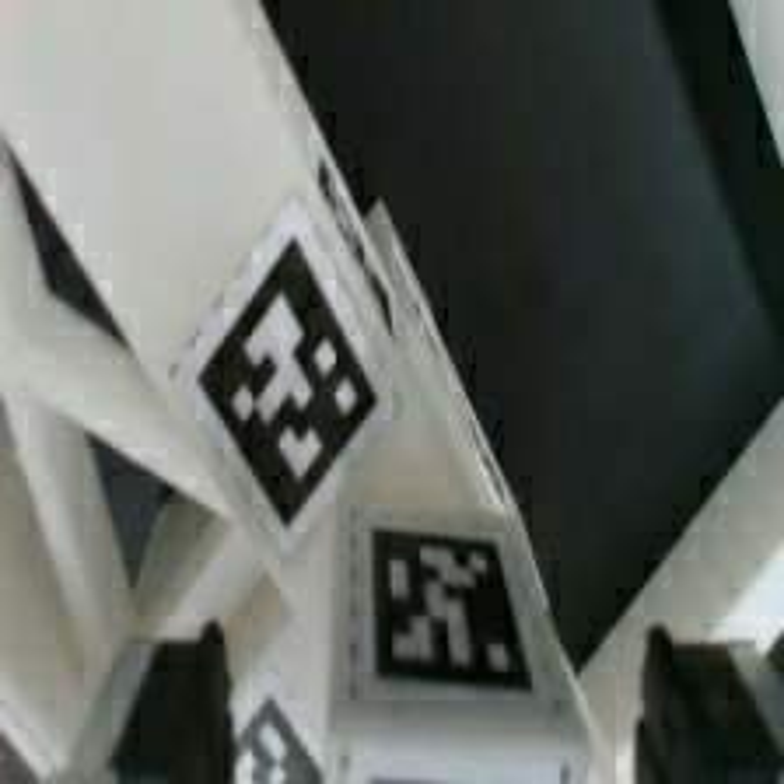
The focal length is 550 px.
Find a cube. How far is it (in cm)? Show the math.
Location: (449, 666)
Opposite edges: (334, 647), (558, 647)
Size in the image = 558 - 334 = 224 px
True size: about 2.7 cm
Distance = focal length * true size / size in the image = 550 * 2.7 / 224 = 6.6 cm
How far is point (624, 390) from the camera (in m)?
0.20
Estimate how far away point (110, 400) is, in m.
0.10
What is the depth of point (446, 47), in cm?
17.3
